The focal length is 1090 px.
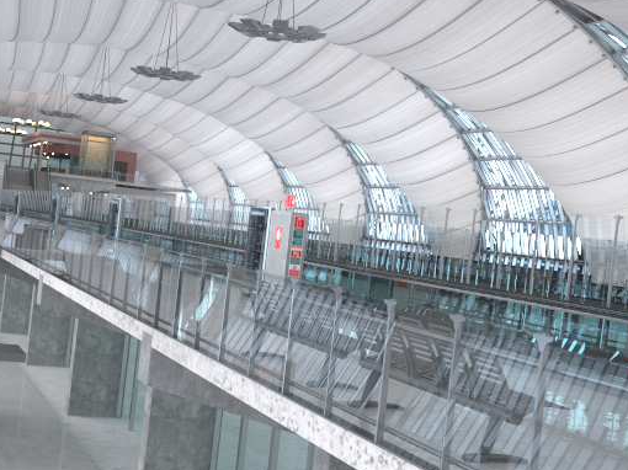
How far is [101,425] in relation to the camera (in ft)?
108

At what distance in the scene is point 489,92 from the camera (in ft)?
183

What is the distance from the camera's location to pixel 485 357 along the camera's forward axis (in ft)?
22.3

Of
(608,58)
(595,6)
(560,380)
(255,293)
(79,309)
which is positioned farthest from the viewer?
(608,58)

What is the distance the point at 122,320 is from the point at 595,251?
275 inches

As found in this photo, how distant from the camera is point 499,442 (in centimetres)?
656

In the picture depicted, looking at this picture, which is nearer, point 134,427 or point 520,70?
point 134,427

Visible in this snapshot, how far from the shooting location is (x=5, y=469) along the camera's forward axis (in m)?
25.8

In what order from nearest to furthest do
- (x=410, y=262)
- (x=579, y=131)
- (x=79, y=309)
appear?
(x=410, y=262)
(x=79, y=309)
(x=579, y=131)

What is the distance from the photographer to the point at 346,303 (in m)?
8.76

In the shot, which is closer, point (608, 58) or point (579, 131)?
point (608, 58)

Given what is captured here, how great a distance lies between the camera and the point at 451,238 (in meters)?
19.9

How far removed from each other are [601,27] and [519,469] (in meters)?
46.7

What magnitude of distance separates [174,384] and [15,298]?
40.1 metres

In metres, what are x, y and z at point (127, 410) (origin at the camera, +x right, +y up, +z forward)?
(-5.75, -5.41, 33.43)

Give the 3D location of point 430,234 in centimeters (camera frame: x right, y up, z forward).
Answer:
(217, 1, 2065)

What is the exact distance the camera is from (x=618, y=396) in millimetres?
5613

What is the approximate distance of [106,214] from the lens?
4873 cm

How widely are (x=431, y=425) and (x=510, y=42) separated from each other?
46.6 m

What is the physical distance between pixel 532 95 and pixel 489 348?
4964cm

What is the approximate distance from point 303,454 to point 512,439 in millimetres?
14304

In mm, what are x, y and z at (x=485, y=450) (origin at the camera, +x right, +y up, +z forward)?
(1032, -1304, 6683)

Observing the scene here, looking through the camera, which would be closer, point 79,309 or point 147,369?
point 147,369
